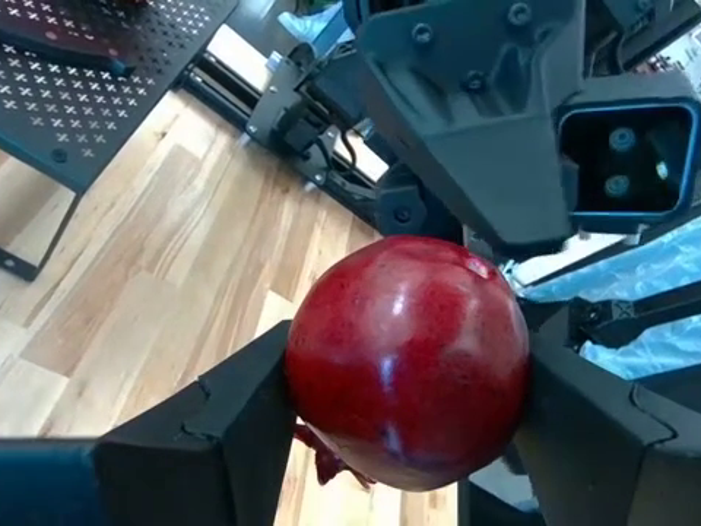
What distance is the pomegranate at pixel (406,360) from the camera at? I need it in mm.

77 mm from the camera.

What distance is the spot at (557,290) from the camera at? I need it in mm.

2665 mm from the camera.

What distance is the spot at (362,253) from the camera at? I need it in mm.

91 mm from the camera.

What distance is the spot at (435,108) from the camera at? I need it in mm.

118 mm from the camera.

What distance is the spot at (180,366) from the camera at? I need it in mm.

422 mm from the camera.

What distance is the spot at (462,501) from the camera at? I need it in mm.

573 mm from the camera.

